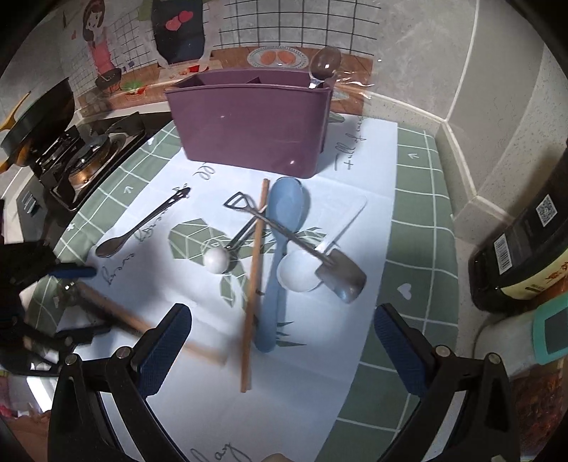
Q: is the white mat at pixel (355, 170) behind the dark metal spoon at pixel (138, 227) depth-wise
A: yes
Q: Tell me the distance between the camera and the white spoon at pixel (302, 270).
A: roughly 7.1 inches
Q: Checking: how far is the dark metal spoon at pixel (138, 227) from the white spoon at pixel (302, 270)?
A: roughly 7.3 inches
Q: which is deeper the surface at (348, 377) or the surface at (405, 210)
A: the surface at (405, 210)
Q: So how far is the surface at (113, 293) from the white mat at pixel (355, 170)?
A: roughly 11.9 inches
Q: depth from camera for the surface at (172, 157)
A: roughly 10.7 inches
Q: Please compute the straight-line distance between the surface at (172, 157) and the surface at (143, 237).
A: roughly 5.4 inches
